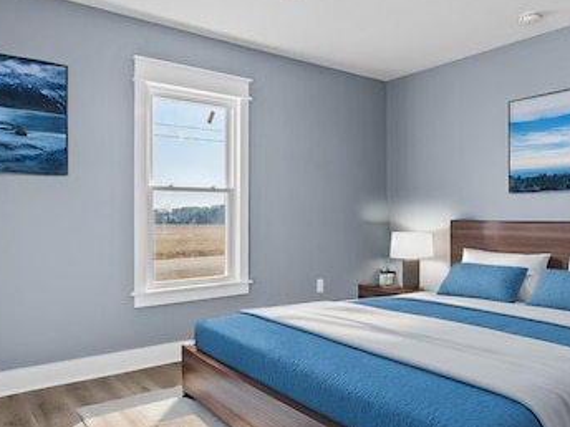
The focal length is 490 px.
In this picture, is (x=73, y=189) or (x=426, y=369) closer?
(x=426, y=369)

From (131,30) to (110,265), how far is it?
5.68 feet

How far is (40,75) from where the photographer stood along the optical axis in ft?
10.6

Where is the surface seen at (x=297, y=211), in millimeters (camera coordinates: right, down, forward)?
(106, -16, 4635)

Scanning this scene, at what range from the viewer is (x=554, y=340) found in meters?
2.48

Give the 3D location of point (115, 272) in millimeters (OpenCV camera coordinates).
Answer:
(-1247, 433, 3529)

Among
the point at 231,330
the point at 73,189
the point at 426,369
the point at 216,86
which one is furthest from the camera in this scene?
the point at 216,86

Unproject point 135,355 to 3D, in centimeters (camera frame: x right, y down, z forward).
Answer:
(-113, 106, 359)

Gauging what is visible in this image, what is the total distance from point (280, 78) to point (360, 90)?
103 cm

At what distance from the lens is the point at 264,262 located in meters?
4.40

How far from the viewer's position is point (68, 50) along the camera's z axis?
3356 mm

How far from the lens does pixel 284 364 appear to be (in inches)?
88.1

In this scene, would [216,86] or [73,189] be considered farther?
[216,86]

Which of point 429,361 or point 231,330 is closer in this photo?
point 429,361

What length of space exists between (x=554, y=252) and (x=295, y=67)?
2.70m

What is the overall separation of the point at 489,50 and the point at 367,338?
3.20 m

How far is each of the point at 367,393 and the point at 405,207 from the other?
3.54 meters

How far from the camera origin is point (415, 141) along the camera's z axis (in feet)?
16.7

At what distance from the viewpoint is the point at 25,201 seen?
10.4ft

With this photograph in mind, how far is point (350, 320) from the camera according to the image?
111 inches

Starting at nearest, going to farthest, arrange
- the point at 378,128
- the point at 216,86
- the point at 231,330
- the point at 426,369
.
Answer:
the point at 426,369
the point at 231,330
the point at 216,86
the point at 378,128

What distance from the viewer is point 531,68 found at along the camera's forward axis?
4.17 meters

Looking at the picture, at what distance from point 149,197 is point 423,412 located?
2674 millimetres
